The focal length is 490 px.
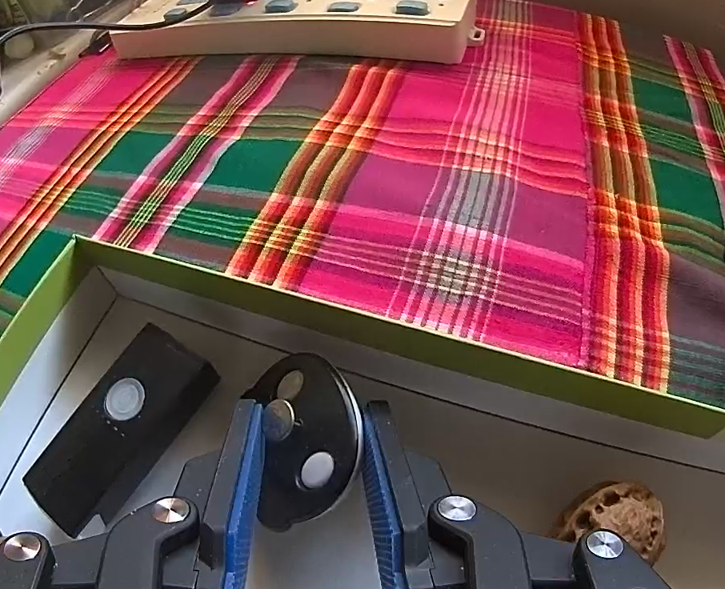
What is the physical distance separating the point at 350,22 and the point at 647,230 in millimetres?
185

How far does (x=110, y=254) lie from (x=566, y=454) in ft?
0.49

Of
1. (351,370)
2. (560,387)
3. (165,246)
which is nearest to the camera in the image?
(560,387)

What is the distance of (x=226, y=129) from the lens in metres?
0.23

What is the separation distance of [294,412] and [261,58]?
236 millimetres

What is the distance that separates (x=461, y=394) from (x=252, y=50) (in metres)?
0.25

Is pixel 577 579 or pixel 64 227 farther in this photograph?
pixel 64 227

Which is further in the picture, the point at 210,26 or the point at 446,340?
the point at 210,26

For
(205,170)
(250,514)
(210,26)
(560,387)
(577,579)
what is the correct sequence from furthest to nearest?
(210,26), (205,170), (560,387), (250,514), (577,579)

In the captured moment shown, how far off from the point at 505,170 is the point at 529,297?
63 mm

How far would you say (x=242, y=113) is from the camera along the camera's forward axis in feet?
0.78

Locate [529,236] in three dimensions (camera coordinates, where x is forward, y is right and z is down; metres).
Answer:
(0.173, 0.062, -0.021)

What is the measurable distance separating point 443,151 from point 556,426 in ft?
0.41

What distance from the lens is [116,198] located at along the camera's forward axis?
20.9 centimetres

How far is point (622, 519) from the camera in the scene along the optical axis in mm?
90

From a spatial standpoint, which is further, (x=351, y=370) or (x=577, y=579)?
(x=351, y=370)

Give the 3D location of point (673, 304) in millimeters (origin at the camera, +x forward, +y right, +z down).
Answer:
(151, 112, 4)

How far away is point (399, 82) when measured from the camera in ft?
0.78

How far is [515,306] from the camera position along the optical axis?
0.512 ft

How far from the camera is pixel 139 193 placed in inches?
8.24

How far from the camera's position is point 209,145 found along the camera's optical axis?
223 millimetres

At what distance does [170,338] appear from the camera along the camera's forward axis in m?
0.13

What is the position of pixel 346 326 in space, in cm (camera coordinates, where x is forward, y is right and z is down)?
(12.3, -0.4, 0.8)
